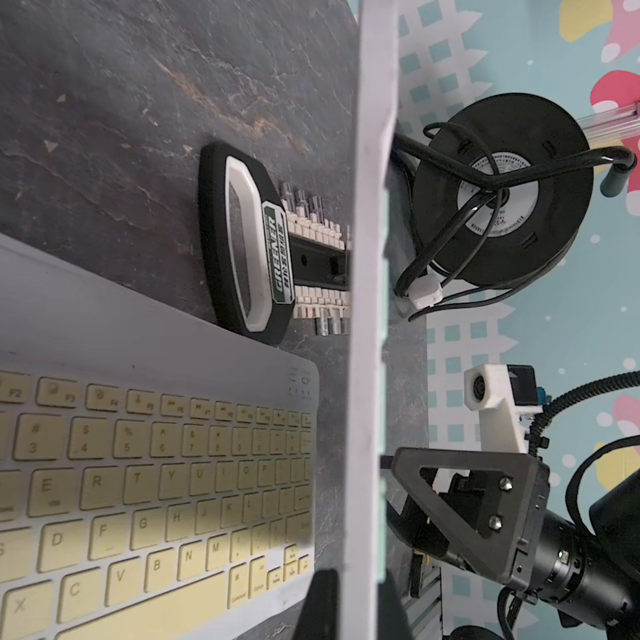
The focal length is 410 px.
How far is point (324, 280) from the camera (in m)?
0.392
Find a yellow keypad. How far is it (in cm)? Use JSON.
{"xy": [39, 488], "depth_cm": 13.7}
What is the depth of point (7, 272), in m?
0.134
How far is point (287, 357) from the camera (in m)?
0.277
